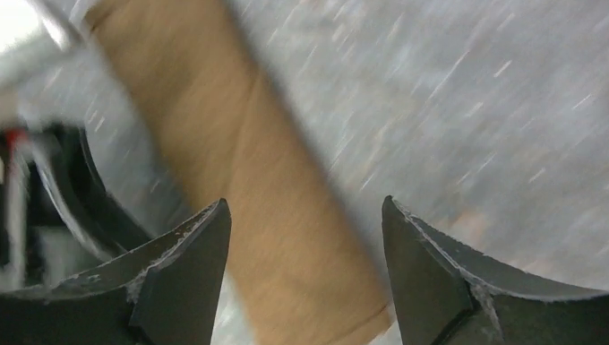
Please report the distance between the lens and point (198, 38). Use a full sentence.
Measured from the camera, point (198, 38) is 9.0 in away.
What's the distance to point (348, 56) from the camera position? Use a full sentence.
The z-distance from the camera to point (348, 56) is 9.2 in.
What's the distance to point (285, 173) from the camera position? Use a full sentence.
The camera's distance to point (285, 173) comes out to 8.8 in.
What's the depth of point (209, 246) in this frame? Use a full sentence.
The camera sees point (209, 246) at a depth of 4.6 in.
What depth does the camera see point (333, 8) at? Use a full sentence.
Looking through the camera, point (333, 8) is about 9.2 in away.
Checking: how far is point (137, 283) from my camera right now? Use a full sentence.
Point (137, 283) has a depth from the camera of 2.9 in.
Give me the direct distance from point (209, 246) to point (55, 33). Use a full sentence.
The vector from point (209, 246) to point (55, 33) has a length of 4.6 in.
